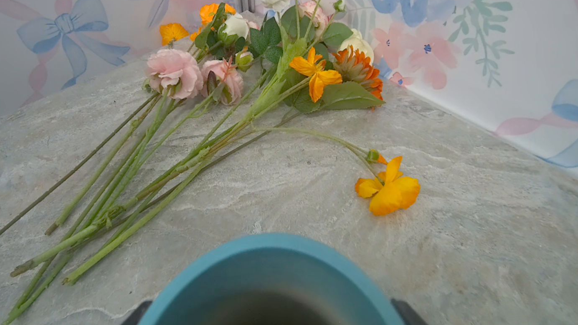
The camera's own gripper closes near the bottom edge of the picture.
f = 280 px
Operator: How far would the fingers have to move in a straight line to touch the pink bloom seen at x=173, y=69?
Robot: approximately 36.6 cm
